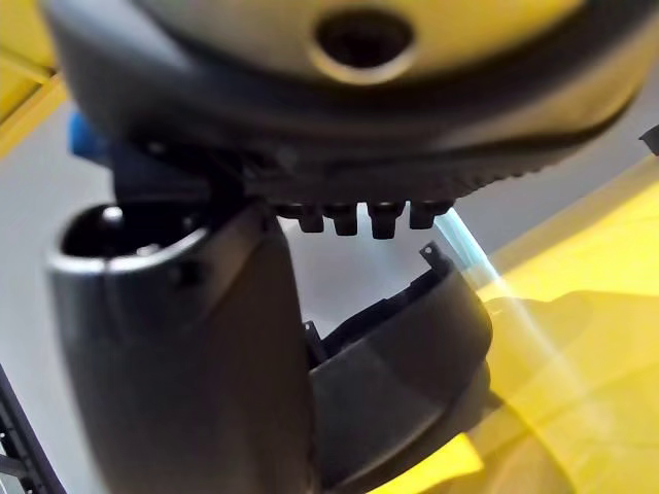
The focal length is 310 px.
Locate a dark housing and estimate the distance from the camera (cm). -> column 412, row 350, 7.9 centimetres
